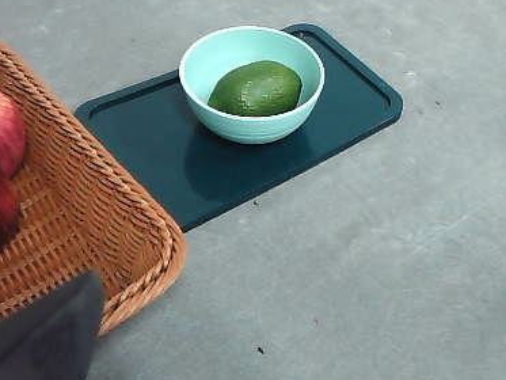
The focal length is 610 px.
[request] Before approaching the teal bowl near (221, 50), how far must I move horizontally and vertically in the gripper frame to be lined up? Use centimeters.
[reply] 8.4 cm left, 4.8 cm down
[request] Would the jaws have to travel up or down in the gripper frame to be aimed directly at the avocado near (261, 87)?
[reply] Down
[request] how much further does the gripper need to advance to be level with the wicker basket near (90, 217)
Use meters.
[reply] Approximately 0.282 m
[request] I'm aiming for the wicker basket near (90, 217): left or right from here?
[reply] Left
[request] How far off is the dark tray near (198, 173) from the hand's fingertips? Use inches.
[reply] Approximately 15.3 in
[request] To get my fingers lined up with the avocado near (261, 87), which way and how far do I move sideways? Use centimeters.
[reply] 4.6 cm left
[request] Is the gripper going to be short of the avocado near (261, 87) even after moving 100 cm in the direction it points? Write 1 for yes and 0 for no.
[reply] 0
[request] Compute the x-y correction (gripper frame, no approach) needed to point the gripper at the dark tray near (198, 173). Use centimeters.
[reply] 9.6 cm left, 13.2 cm down
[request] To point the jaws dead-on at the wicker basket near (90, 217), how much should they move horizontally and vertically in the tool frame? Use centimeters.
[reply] 15.9 cm left, 13.5 cm down
